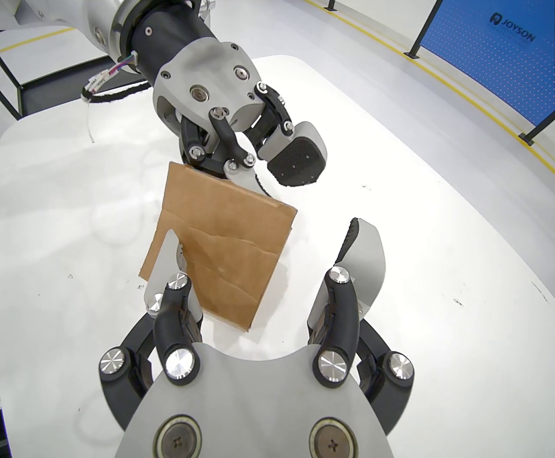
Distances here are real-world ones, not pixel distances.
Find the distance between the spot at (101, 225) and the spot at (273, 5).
roughly 3644 mm

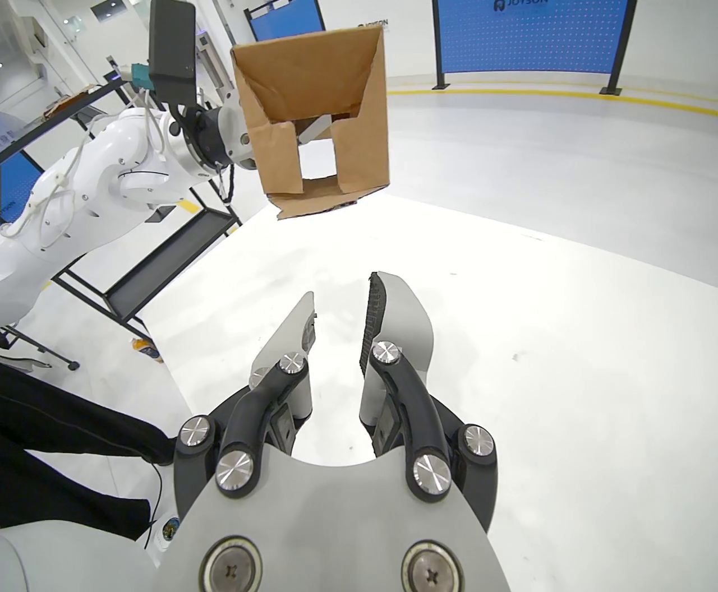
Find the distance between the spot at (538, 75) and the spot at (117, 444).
roughly 3460 mm

